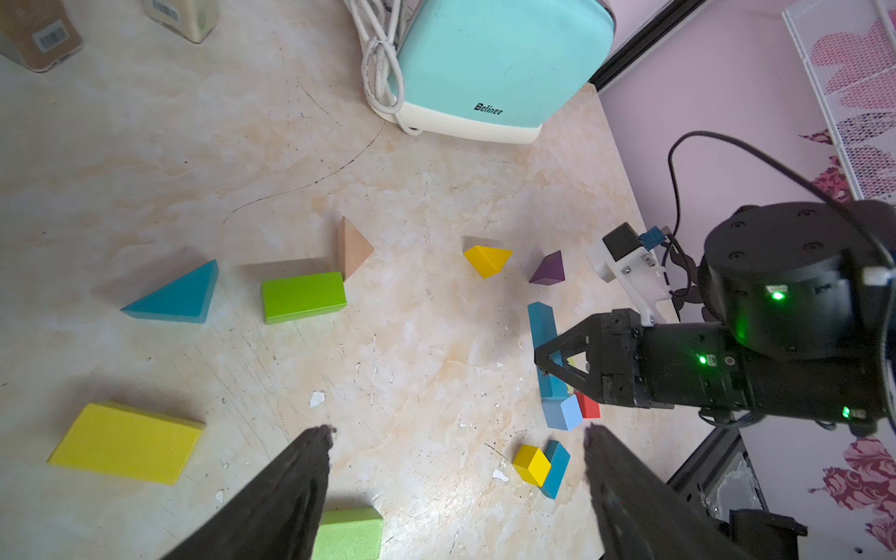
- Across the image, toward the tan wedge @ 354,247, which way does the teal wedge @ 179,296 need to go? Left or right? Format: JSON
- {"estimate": "right"}
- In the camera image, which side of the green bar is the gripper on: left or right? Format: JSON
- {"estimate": "right"}
